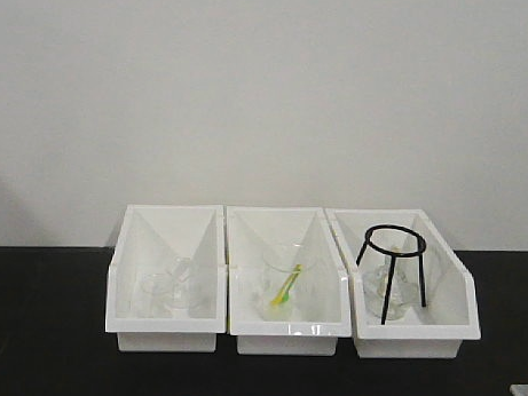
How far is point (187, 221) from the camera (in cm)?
90.5
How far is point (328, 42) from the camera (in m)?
0.85
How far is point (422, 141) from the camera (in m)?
0.92
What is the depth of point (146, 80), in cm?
88.1
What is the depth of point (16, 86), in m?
0.89
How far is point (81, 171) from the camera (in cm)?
94.3
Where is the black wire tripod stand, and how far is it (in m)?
(371, 230), 0.895 m
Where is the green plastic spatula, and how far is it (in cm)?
(284, 294), 82.7 cm
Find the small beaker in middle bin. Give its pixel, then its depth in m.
(278, 260), 0.911 m
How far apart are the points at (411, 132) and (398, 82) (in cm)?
8.7
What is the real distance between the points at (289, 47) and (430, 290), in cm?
41.8
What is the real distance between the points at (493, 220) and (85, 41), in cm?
74.3
